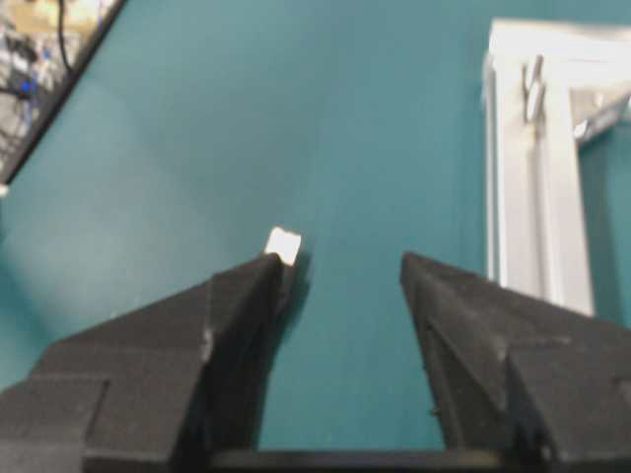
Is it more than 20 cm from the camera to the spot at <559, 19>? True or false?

True

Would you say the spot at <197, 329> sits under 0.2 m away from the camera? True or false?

True

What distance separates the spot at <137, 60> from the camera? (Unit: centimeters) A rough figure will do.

34 cm

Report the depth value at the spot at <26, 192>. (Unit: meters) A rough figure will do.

0.29 m

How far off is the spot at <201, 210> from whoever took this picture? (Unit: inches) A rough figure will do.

11 in

